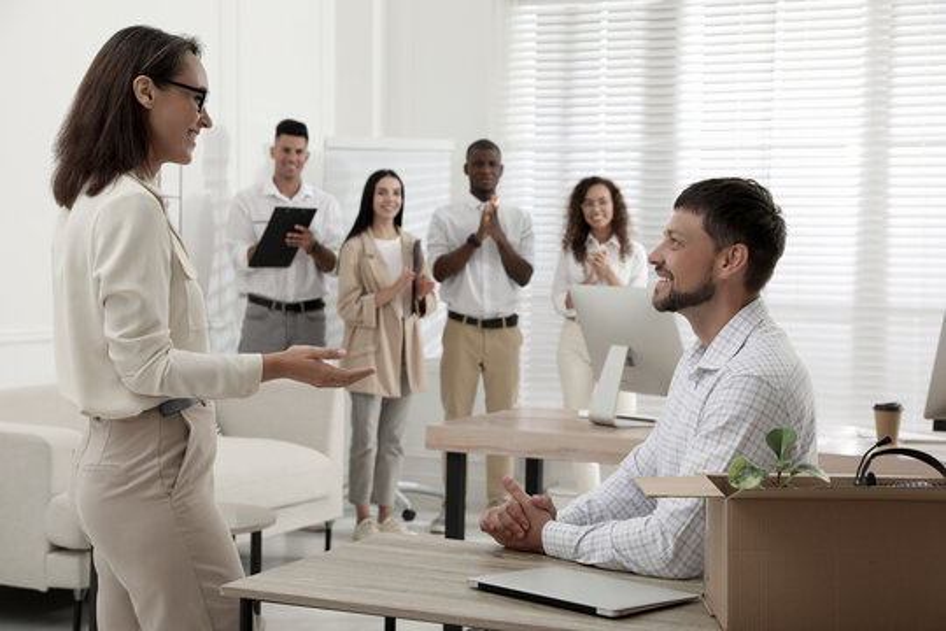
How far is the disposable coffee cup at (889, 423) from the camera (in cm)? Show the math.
Endpoints: (892, 401), (892, 444)
Real size: about 11.1 cm
Size in pixels = 444 - 401 = 43 px
Focal length: about 1220 px
Depth = focal length * real size / size in pixels = 1220 * 11.1 / 43 = 314.9 cm
